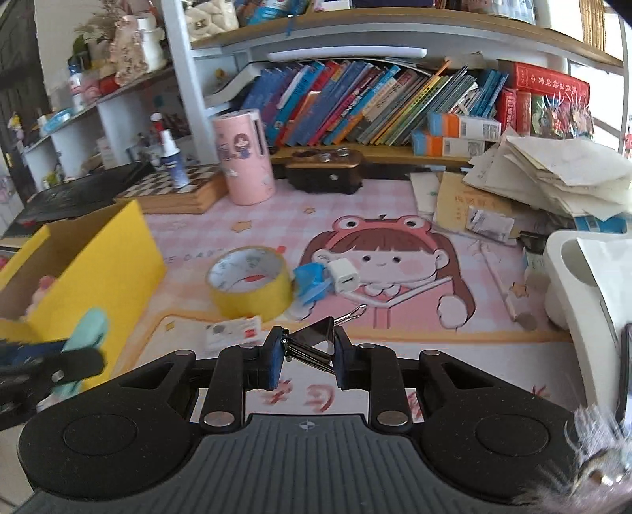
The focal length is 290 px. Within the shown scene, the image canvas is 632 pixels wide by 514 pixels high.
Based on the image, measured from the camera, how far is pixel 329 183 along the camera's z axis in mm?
493

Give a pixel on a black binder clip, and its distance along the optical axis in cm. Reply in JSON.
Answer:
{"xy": [314, 342], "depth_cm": 12.1}

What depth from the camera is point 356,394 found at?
22.2 cm

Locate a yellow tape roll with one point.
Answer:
(251, 285)

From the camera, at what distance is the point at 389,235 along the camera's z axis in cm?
38.5

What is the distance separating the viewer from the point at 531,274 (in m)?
0.27

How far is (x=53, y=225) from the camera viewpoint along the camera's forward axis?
14.08 inches

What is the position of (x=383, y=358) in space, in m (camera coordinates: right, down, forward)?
(0.024, 0.029, 0.084)

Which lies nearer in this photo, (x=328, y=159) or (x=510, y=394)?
(x=510, y=394)

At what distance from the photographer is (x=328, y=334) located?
0.12m

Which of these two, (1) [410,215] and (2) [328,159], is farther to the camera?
(2) [328,159]

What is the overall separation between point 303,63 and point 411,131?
263 millimetres

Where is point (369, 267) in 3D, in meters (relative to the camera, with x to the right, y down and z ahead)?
(0.075, 0.006, 0.339)

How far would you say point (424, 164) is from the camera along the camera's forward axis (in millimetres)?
506

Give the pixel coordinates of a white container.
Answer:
(581,277)

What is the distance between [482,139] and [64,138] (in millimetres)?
1391

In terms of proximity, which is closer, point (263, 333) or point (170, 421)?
point (170, 421)

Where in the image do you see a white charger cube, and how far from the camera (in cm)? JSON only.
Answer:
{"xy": [344, 277], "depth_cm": 30.1}

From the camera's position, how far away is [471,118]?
0.44 metres

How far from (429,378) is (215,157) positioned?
651 mm

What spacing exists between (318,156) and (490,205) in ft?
1.00
